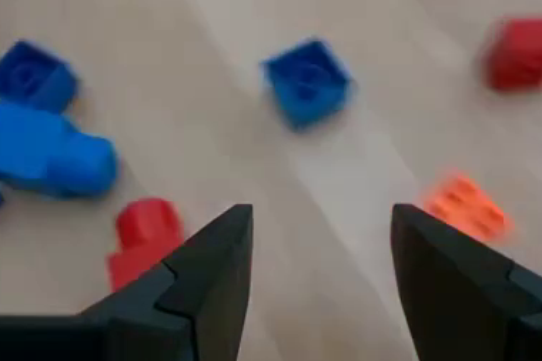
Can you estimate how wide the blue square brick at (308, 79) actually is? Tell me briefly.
Around 3.5 centimetres, I'd say.
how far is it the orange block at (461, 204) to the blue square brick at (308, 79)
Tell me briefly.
approx 8.8 centimetres
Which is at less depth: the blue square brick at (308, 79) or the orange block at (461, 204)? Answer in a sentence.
The orange block is nearer.
